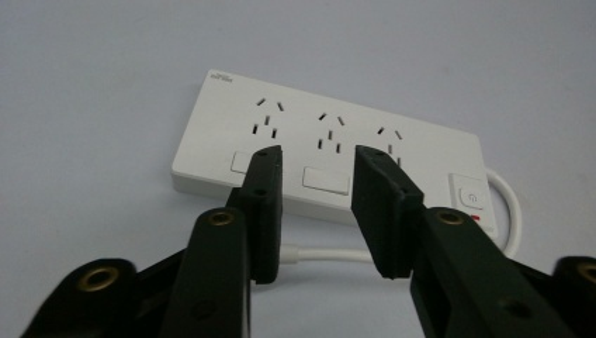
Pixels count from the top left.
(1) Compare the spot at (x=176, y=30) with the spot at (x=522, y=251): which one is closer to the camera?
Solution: the spot at (x=522, y=251)
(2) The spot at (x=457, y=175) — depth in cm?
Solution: 21.4 cm
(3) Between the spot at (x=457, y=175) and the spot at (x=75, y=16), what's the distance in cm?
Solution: 32.3 cm
